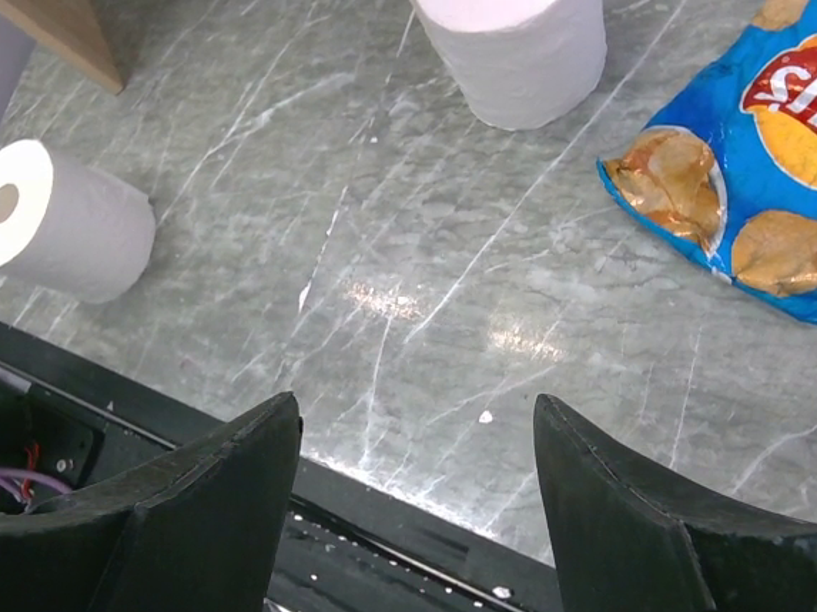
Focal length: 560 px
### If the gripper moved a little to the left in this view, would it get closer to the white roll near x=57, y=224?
yes

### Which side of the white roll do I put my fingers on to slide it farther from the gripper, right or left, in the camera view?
right

